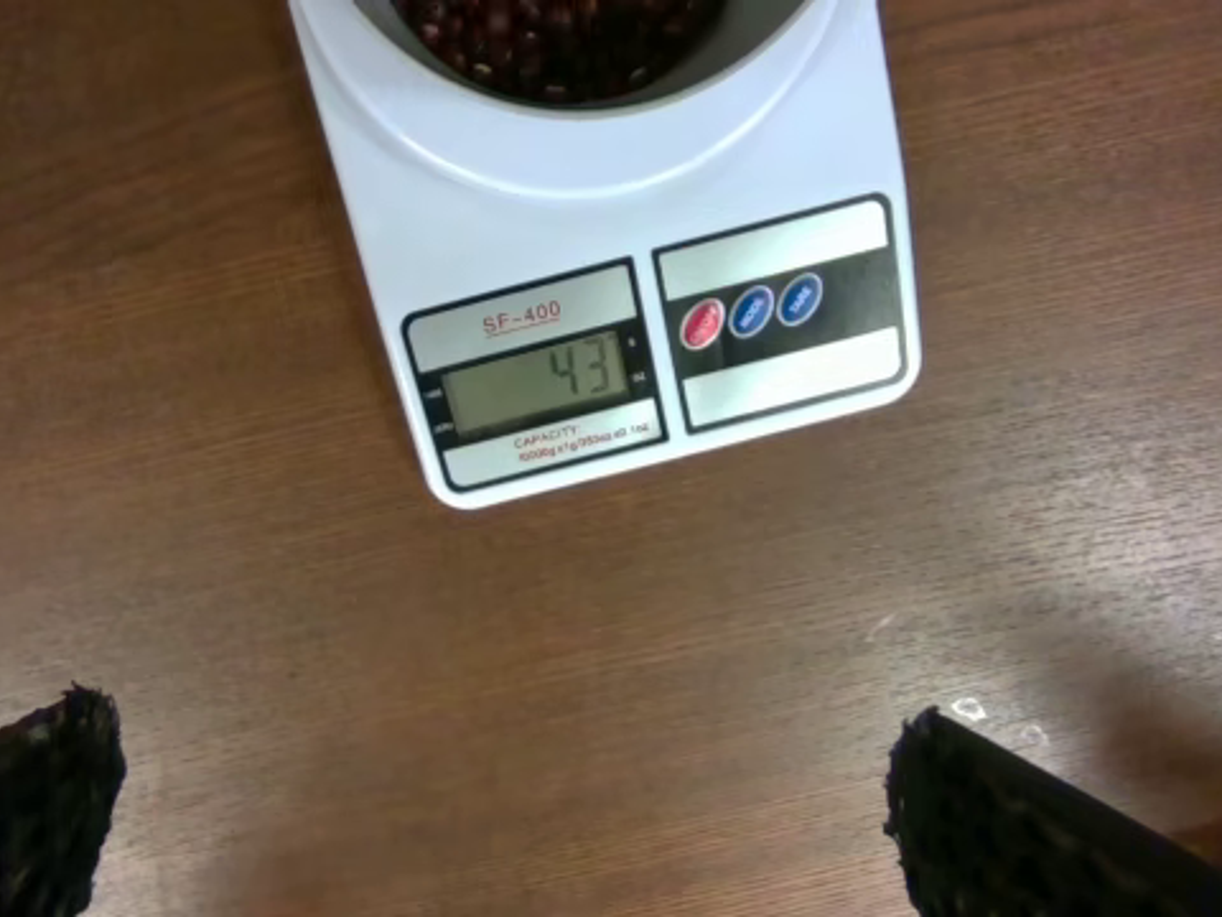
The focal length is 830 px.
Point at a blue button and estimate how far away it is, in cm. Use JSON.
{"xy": [795, 301], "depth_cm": 23.9}
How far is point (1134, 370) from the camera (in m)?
0.264
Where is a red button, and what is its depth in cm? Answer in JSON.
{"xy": [706, 324], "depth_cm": 23.9}
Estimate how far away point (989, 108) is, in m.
0.248
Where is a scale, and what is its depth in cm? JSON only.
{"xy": [571, 230], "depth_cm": 23.0}
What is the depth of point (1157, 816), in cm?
29.5
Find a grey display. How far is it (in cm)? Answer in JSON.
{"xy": [533, 390], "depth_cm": 24.3}
